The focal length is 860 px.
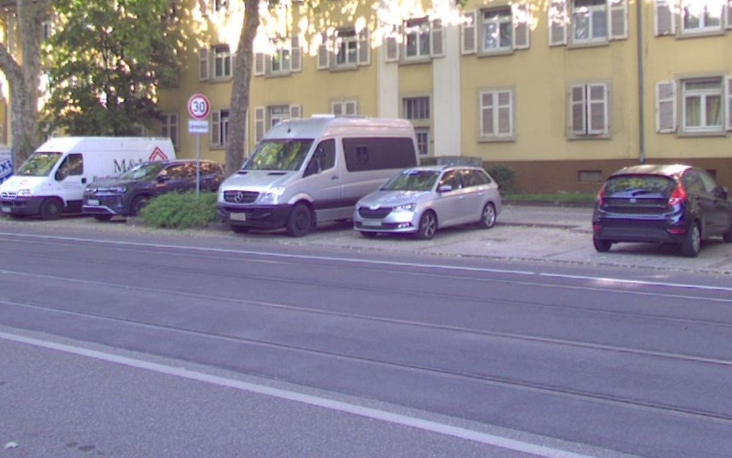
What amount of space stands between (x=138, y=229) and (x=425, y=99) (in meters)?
14.1

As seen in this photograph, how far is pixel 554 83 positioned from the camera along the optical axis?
28932 mm

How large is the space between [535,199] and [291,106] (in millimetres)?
13474

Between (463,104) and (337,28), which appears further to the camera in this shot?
(337,28)

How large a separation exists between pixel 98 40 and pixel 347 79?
36.2ft

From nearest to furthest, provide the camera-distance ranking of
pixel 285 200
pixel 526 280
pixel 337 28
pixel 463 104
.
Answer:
pixel 526 280
pixel 285 200
pixel 463 104
pixel 337 28

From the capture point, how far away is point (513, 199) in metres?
26.0

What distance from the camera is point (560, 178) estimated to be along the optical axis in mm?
28941

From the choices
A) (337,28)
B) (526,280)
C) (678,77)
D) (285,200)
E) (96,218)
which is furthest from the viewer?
(337,28)

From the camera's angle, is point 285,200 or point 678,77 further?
point 678,77

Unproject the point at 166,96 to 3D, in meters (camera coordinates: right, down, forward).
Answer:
(-9.54, -6.10, 40.20)

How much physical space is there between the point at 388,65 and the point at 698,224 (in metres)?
19.6

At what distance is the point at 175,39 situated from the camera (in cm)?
3795

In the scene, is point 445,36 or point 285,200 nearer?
point 285,200

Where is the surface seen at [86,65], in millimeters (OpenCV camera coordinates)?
(-12390, -7026, 37163)

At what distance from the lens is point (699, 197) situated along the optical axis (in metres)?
14.4

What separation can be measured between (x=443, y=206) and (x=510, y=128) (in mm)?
12547

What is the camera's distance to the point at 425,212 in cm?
1753

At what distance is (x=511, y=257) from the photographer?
593 inches

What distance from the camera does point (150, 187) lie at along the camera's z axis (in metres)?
23.1

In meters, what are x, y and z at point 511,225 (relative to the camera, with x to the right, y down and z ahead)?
(3.34, -0.09, 20.22)

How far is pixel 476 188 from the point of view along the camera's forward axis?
19.3 metres

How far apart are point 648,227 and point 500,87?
16.5m
